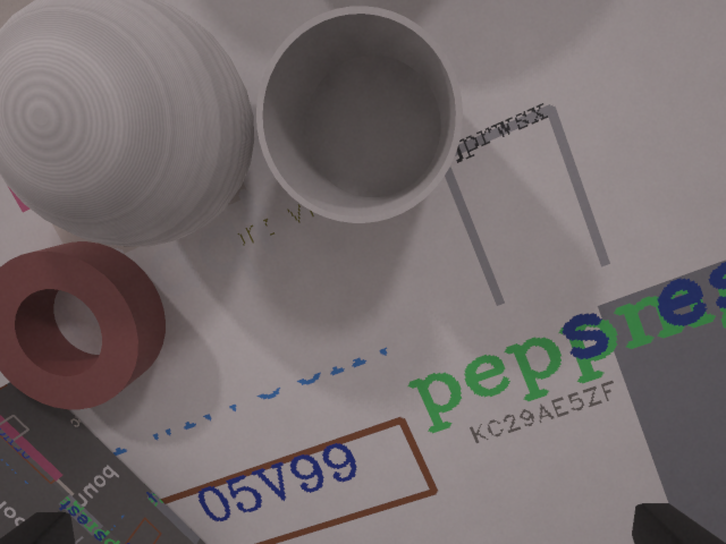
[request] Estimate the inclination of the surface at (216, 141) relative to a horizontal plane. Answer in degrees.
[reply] 63
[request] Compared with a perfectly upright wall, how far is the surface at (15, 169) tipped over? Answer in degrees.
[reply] 62
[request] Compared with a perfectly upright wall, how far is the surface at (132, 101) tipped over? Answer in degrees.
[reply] 53
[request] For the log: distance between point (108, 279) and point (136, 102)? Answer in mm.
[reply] 77
